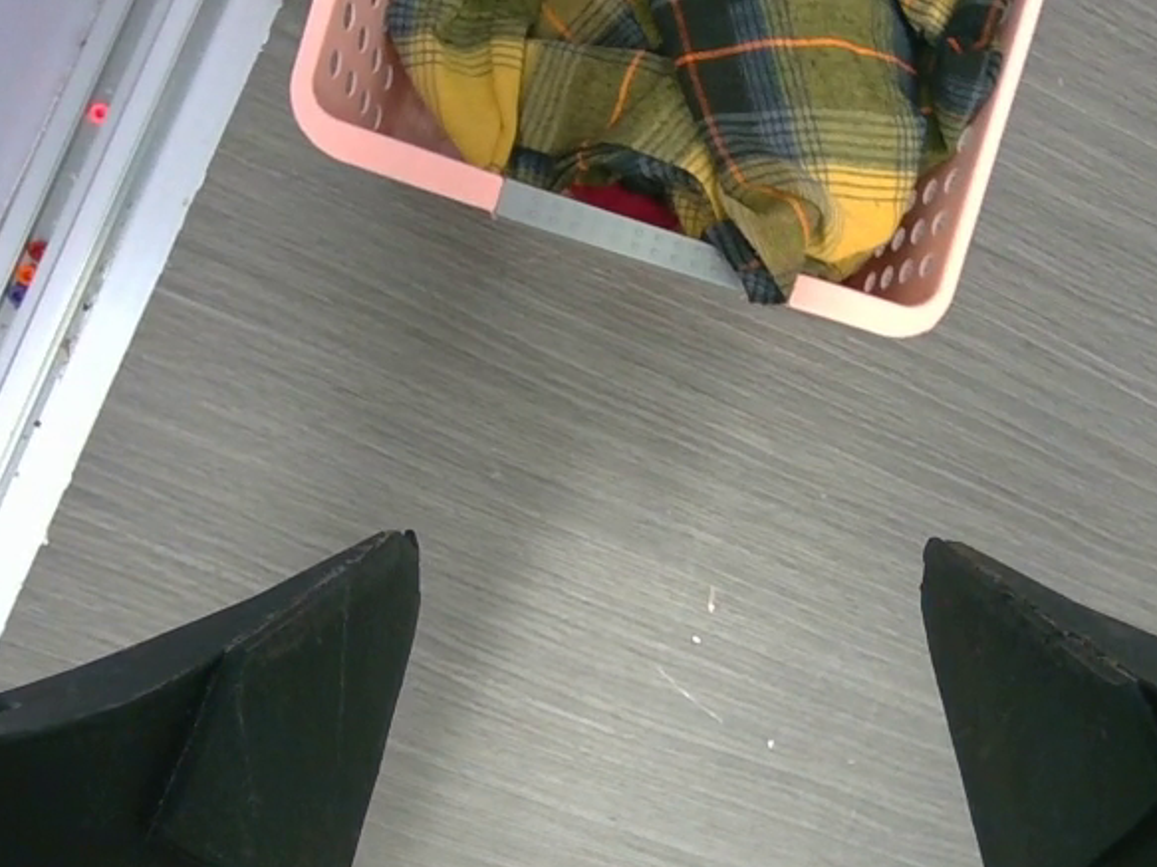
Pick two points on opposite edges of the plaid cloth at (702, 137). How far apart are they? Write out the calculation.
Actual span: about 16.9 cm
Opposite edges: (451, 137), (959, 137)
Span in the image = 959 - 451 = 508 px
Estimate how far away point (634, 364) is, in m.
0.34
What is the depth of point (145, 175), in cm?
31.7
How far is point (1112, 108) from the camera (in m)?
0.37
